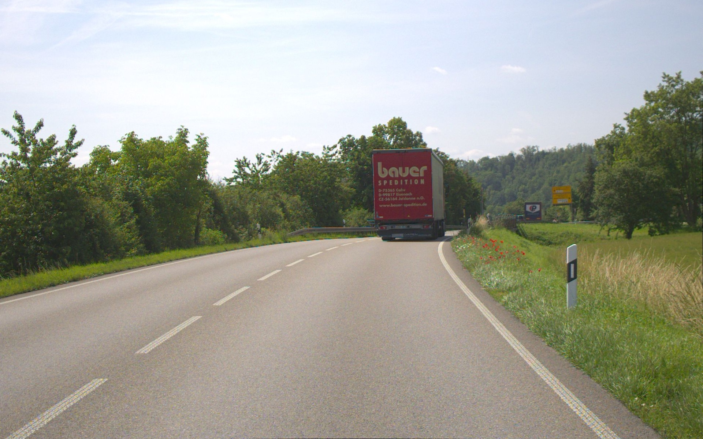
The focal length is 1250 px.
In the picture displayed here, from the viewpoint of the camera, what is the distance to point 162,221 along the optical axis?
48960 mm

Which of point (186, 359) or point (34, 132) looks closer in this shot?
point (186, 359)

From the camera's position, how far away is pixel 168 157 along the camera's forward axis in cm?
5389

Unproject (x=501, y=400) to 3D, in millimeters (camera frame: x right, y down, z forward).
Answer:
(1176, 1422, 9670)

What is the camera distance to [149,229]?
45266mm

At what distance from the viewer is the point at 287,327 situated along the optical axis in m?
15.0

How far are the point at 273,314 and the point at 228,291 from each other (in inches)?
166

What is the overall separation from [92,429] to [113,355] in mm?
4149

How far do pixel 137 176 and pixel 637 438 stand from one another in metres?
41.4

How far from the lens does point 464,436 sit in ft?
26.8

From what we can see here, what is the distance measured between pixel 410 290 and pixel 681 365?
1075cm

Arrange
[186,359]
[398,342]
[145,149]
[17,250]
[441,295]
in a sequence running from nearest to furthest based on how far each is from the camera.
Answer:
[186,359] < [398,342] < [441,295] < [17,250] < [145,149]

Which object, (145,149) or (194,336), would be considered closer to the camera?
(194,336)

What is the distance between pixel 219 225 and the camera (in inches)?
2418

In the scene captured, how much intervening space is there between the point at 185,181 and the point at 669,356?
4224 cm

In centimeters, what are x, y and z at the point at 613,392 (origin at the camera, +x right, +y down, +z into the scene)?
(207, 138, 982)

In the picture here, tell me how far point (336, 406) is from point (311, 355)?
310cm

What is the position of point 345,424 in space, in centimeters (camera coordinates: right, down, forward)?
(-3, 142, 853)

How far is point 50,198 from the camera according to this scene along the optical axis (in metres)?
37.1

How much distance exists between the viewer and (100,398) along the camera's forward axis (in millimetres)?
9603

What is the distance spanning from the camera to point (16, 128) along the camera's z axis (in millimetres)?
37931

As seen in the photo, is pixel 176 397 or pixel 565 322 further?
pixel 565 322

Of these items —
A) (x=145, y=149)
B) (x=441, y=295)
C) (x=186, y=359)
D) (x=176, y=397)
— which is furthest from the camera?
(x=145, y=149)
